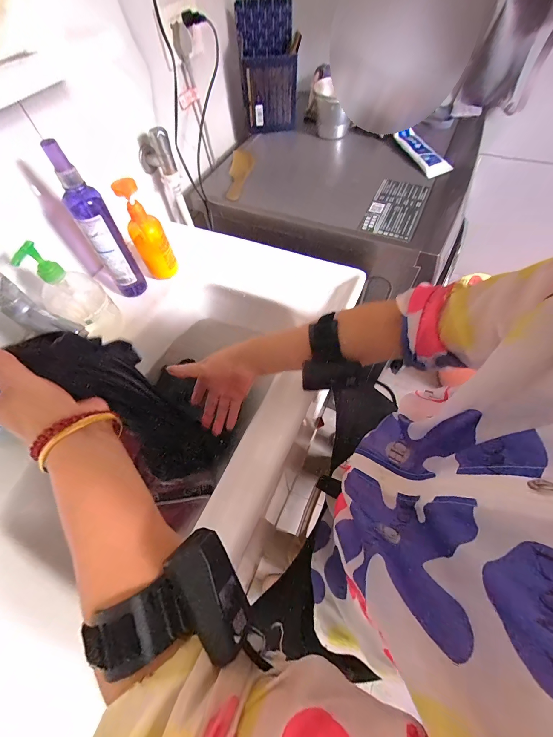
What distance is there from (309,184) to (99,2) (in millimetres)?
538

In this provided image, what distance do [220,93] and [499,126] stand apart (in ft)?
2.244

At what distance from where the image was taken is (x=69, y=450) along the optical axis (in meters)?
0.205

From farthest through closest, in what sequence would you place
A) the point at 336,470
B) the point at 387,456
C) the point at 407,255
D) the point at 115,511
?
1. the point at 336,470
2. the point at 407,255
3. the point at 387,456
4. the point at 115,511

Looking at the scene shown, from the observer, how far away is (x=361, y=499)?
30.0 centimetres

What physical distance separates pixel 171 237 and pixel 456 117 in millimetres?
728

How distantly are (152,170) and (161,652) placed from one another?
2.378ft

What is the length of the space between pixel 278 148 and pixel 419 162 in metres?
0.366

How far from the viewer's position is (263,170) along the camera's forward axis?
827 mm

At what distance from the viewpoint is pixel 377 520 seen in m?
0.267

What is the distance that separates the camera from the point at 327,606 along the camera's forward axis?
1.478 feet

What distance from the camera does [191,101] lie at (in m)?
0.601

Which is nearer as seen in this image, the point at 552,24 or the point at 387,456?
the point at 387,456

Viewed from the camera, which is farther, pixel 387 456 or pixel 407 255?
pixel 407 255

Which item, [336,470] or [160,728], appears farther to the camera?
[336,470]

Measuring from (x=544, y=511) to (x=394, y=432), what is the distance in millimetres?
181

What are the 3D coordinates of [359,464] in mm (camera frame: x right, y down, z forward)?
(100, 116, 342)

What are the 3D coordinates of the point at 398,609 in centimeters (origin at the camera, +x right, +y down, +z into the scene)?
(7.4, 14.5, 17.0)

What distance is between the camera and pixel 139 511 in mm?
215

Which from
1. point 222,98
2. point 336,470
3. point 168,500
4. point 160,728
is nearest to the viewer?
point 160,728

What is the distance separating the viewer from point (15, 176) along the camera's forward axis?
39.5 cm

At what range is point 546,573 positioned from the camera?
0.137 metres

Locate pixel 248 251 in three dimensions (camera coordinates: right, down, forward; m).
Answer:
(-0.058, -0.240, 0.579)
